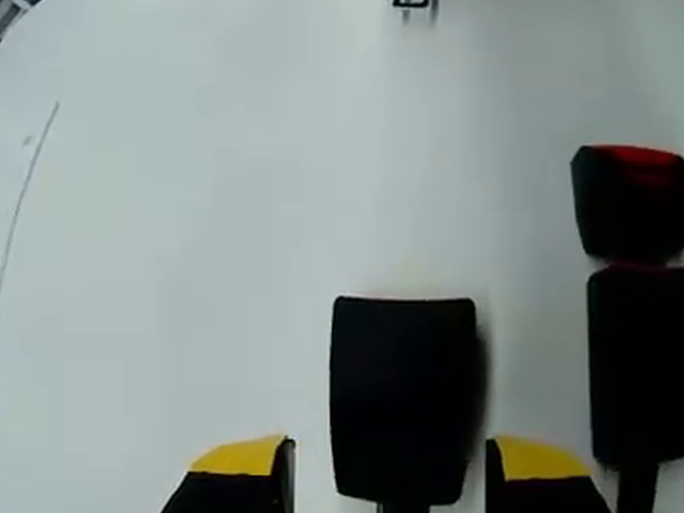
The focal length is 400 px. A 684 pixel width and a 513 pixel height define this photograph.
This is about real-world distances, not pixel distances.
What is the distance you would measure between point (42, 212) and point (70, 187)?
40 mm

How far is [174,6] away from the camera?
29.0cm

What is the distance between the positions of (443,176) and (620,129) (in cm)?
9.9

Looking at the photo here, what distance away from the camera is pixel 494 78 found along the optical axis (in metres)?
0.184

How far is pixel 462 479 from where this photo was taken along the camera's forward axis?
0.404 feet

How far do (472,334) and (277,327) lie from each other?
0.284ft

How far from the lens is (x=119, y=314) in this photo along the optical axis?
204mm

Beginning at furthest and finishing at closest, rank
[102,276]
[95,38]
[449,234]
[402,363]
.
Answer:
[95,38]
[102,276]
[449,234]
[402,363]

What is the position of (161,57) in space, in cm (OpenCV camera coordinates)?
(-14.7, -15.4, 26.6)

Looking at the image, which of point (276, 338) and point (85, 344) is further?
point (85, 344)

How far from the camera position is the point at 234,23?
25.2 cm

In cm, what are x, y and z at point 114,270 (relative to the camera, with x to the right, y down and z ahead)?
(-13.8, 0.9, 21.4)

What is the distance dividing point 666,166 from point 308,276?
0.537ft

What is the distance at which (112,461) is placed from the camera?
0.592 ft

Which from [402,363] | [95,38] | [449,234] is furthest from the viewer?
[95,38]

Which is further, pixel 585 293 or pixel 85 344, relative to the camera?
pixel 85 344

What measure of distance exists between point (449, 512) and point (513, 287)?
0.098 metres

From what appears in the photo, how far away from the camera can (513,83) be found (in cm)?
18.0

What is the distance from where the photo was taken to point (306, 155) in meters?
0.198

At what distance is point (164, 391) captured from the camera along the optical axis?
0.600 ft

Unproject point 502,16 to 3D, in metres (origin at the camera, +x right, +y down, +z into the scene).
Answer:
(0.094, -0.146, 0.196)

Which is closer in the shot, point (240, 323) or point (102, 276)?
point (240, 323)

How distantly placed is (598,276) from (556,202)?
0.046m
